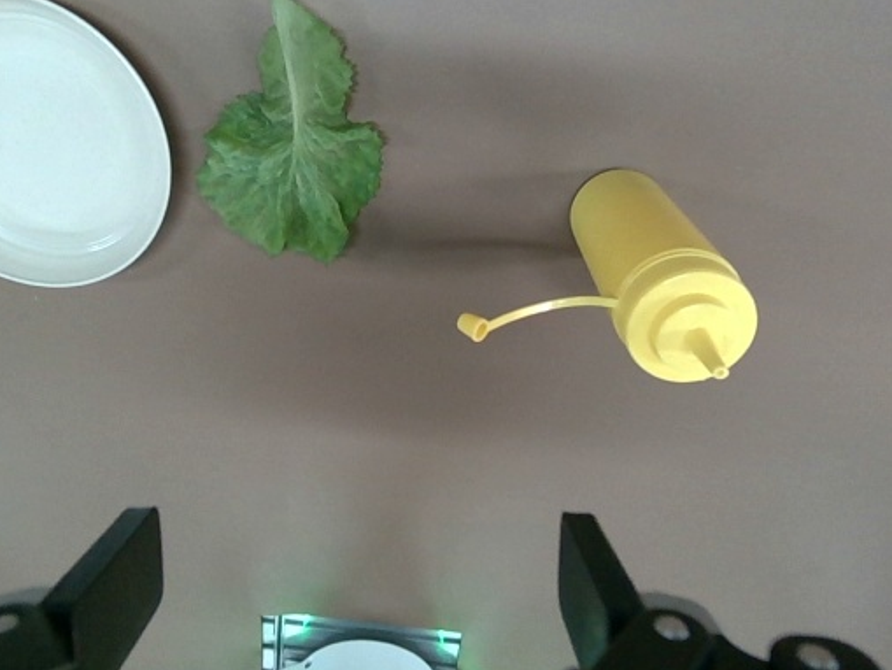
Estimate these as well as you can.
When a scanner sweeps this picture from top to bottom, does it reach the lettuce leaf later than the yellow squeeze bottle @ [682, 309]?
No.
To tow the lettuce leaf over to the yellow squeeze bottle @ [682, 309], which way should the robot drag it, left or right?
Right.
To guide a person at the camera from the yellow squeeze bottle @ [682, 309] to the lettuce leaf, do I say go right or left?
Left.
